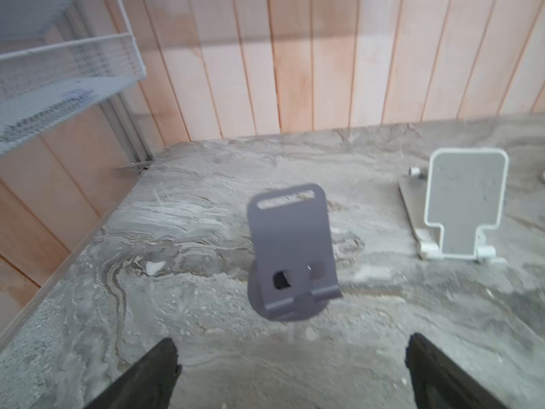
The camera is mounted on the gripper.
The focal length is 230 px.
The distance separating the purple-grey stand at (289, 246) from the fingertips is 84 millimetres.
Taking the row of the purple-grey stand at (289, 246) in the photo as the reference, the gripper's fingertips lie below it.
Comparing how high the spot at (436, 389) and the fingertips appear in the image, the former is lower.
